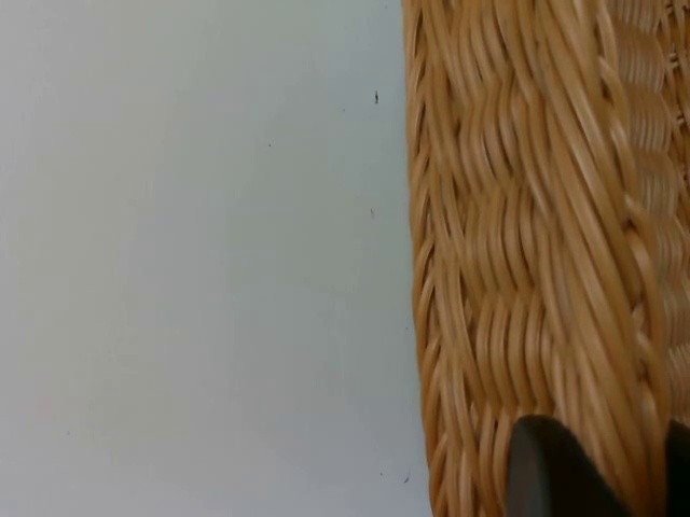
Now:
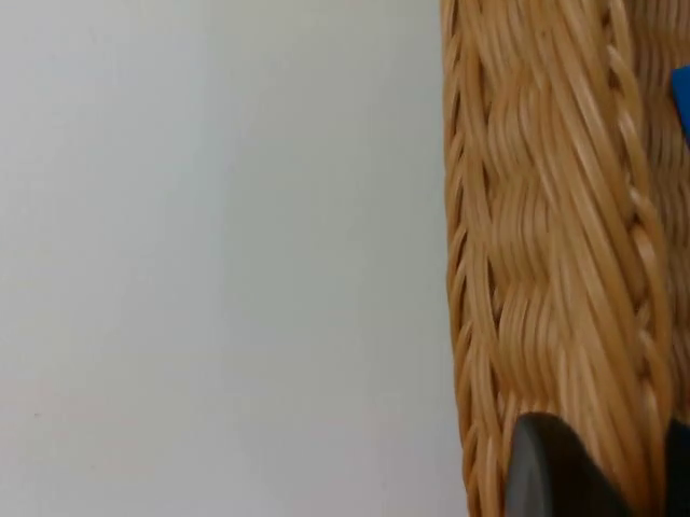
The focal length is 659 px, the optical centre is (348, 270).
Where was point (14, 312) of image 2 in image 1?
out of view
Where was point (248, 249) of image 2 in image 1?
out of view
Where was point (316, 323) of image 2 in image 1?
out of view
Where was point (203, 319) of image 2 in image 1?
out of view
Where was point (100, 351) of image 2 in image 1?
out of view
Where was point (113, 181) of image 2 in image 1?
out of view
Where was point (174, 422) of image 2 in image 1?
out of view
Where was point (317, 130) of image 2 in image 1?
out of view
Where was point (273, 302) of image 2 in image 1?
out of view
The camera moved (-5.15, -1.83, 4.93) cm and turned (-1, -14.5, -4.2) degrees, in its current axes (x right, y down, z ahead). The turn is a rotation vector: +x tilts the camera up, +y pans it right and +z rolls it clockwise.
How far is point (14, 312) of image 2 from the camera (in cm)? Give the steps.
Match in image 1: out of view, so can't triangulate
Depth by eye ≈ 16.9 cm
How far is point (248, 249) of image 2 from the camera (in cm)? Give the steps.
Match in image 1: out of view, so can't triangulate
Depth by eye ≈ 19.2 cm
